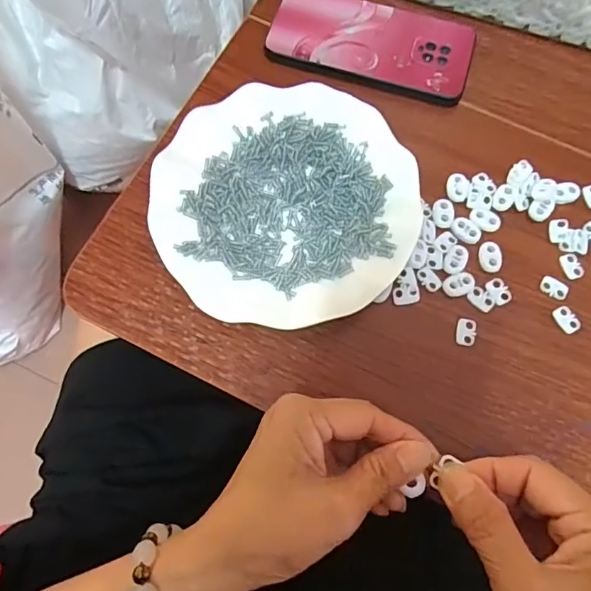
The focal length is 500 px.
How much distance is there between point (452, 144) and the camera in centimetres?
39.0

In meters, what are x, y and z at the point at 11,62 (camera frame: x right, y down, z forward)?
(-0.382, -0.312, 0.670)

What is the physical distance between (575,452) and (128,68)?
2.105 feet

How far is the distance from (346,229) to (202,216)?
10.3 centimetres

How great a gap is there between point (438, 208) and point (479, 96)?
11.2 cm

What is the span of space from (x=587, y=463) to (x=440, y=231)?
0.180 meters

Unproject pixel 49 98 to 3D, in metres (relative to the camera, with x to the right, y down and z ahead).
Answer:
(-0.335, -0.268, 0.678)

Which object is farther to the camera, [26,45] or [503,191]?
[26,45]

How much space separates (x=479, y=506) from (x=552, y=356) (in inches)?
5.94

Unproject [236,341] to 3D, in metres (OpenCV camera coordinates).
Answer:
(-0.041, 0.031, 0.342)

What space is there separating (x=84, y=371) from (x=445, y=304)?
0.984ft

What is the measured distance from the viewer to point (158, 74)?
2.225ft

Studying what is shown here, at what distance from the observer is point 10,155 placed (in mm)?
645

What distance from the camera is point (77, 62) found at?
2.135 feet

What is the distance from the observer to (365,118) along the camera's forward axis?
0.373 m

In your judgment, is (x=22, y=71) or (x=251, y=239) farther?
(x=22, y=71)

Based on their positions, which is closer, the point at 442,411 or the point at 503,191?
the point at 442,411

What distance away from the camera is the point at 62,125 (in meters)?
0.700

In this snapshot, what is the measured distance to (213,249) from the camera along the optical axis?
34.7cm

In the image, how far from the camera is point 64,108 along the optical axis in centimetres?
67.9

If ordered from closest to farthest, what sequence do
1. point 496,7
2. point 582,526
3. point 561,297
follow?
point 582,526, point 561,297, point 496,7

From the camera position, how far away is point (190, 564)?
0.745 feet

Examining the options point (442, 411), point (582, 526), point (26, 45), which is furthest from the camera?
point (26, 45)
